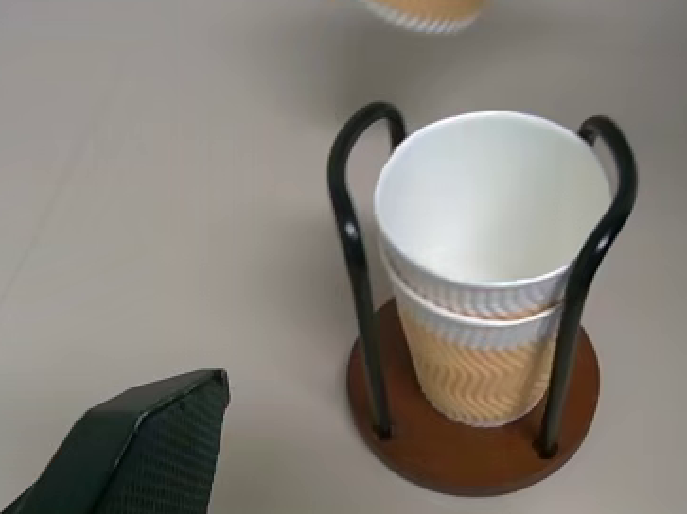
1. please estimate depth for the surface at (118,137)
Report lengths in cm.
44.9 cm
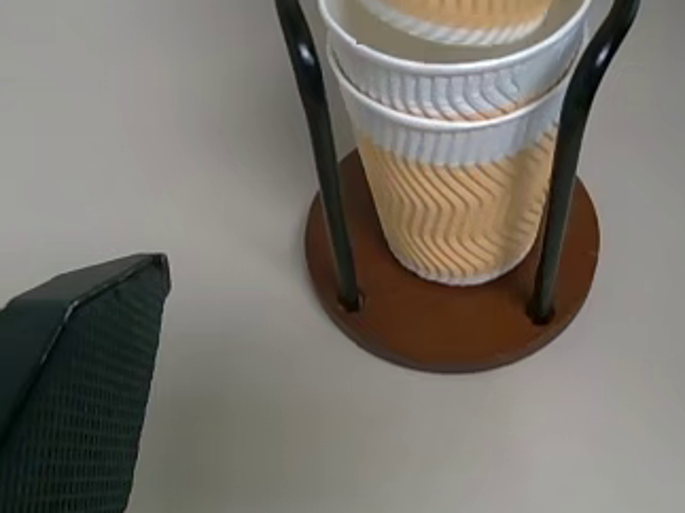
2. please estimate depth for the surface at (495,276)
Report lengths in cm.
28.6 cm
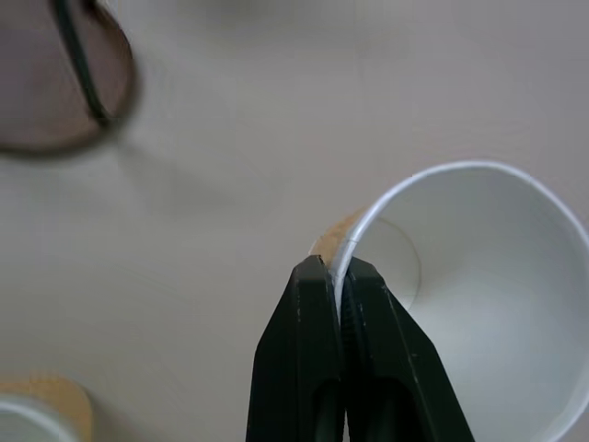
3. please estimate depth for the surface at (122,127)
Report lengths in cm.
21.2 cm
